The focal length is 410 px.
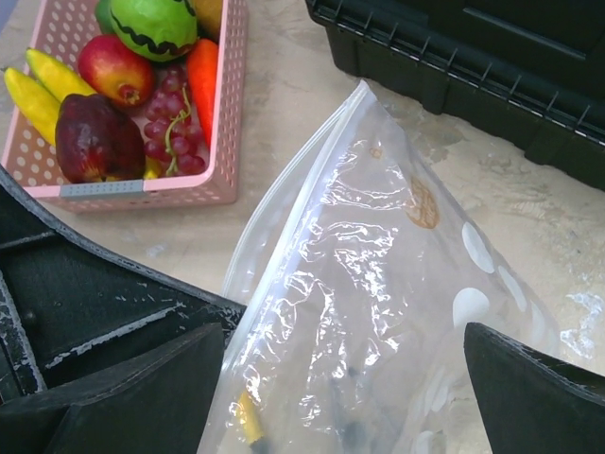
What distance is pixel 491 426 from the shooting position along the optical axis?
111 mm

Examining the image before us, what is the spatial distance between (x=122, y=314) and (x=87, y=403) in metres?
0.088

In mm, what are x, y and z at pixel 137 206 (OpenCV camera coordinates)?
(-172, -21, 454)

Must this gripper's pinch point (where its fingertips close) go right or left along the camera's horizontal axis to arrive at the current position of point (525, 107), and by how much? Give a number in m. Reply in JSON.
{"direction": "right", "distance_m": 0.162}

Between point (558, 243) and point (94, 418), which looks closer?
point (94, 418)

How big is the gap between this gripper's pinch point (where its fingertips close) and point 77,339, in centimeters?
9.1

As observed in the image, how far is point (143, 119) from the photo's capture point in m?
0.491

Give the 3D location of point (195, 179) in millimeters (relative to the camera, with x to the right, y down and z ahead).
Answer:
(-92, -42, 371)

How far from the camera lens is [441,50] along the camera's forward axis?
32.7 centimetres

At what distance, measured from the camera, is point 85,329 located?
0.150 meters

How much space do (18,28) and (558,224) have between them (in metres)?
0.719

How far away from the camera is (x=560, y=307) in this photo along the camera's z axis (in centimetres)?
35.4

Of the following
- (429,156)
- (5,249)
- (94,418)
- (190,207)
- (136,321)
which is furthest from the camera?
(190,207)

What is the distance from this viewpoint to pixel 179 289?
0.553ft

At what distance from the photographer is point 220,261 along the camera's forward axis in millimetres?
436

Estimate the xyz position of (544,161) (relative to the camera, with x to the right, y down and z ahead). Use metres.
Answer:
(0.240, -0.066, 0.384)

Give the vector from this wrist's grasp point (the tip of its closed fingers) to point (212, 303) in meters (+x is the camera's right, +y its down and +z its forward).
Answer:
(-0.051, -0.006, 0.031)

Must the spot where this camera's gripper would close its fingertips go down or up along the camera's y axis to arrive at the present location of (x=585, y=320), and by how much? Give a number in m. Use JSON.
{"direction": "down", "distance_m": 0.048}

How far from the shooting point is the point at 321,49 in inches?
19.44

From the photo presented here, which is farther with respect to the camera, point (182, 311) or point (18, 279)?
point (182, 311)

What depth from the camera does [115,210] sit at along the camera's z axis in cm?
47.7

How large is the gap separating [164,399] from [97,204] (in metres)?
0.393

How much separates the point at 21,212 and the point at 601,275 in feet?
1.414

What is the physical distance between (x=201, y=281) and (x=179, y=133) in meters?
0.151

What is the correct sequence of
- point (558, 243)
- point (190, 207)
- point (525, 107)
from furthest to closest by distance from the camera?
point (190, 207) → point (558, 243) → point (525, 107)

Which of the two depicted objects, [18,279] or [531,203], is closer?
[18,279]

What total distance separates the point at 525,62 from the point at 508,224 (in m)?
0.158
